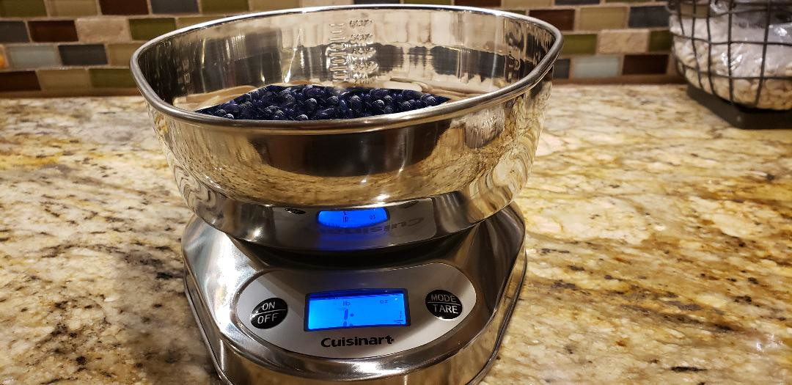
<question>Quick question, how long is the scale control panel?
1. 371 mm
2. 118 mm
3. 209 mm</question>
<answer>2</answer>
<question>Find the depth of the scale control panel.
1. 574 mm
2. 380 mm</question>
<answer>2</answer>
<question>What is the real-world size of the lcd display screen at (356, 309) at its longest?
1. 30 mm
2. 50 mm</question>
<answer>2</answer>
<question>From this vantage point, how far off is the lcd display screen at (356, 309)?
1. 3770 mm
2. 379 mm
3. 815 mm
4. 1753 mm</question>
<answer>2</answer>
